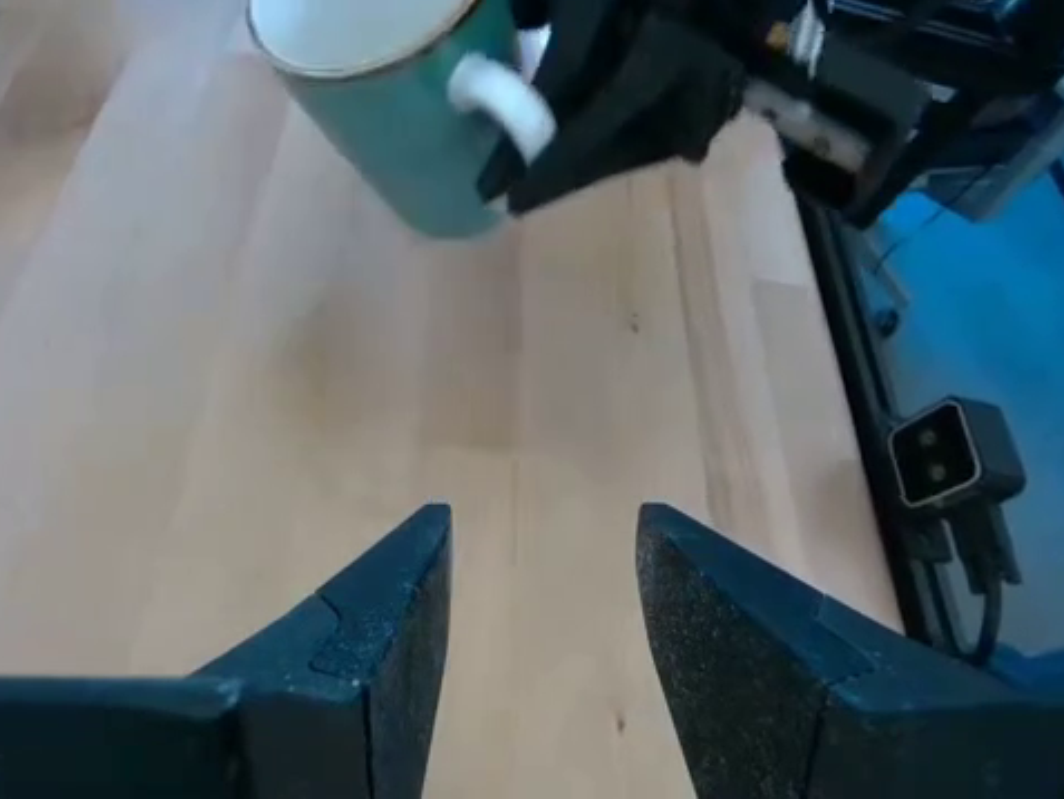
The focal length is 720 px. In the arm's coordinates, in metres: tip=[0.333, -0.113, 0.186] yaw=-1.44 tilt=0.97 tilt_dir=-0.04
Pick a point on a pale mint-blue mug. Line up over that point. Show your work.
Pale mint-blue mug: pixel (395, 63)
Where the gripper would land: (377, 748)
Offset right in the picture ≈ -0.028 m (measured in the arm's xy plane; from this camera angle, the point appears right of the landing spot)
Offset up in the picture ≈ 0.179 m
Picture right, in the arm's axes = (cos(yaw), sin(yaw)) = (cos(-1.44), sin(-1.44)) = (0.130, -0.991)
Picture up, in the arm's axes = (-sin(yaw), cos(yaw)) = (0.991, 0.130)
Move = offset right * picture right + offset up * picture up = -0.028 * (0.130, -0.991) + 0.179 * (0.991, 0.130) = (0.174, 0.051) m
Target = tip + move = (0.333, -0.113) + (0.174, 0.051) = (0.507, -0.062) m
Length of the move = sqrt(0.174^2 + 0.051^2) = 0.181 m
Lined up before moving (within 0.02 m)? 0.181 >= 0.02, so no
